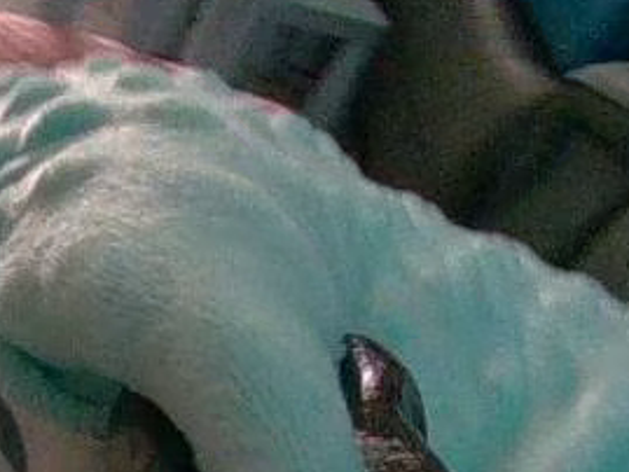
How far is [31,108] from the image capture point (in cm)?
13.0

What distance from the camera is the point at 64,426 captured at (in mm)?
91

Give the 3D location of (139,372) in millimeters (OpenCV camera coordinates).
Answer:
(-13, 10, 71)

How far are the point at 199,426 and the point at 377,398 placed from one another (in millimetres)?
18

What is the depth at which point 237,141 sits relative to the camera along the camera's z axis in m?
0.106

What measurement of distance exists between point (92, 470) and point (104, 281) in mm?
25

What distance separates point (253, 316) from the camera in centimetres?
7.2

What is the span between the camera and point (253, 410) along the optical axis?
0.065 m

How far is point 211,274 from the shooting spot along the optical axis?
2.97 inches

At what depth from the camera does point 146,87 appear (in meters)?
0.122

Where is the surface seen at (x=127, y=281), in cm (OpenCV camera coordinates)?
(-1.5, 0.4, 7.4)

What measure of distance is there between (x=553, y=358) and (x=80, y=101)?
0.074 meters

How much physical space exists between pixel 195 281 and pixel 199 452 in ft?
0.047

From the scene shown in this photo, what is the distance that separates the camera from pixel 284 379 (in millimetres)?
67

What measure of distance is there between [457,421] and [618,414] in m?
0.025

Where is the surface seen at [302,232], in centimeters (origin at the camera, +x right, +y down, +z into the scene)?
(-0.1, 0.0, 9.3)

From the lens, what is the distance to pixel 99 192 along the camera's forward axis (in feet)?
0.289
